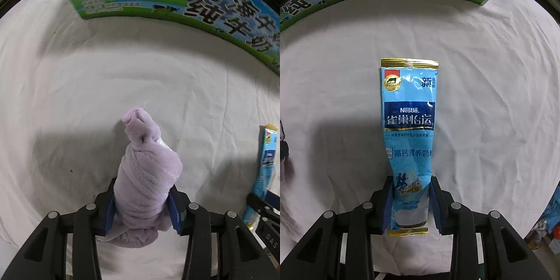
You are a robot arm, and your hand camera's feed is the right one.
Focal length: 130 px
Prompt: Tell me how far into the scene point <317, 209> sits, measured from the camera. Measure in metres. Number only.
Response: 0.100

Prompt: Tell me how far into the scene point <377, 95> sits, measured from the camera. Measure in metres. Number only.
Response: 0.089

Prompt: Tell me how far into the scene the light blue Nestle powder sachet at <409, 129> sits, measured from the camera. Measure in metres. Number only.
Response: 0.085

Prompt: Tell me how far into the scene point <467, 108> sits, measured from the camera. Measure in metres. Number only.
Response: 0.099

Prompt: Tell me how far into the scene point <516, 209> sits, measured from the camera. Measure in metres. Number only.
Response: 0.125

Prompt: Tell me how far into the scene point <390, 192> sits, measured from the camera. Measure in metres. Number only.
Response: 0.084

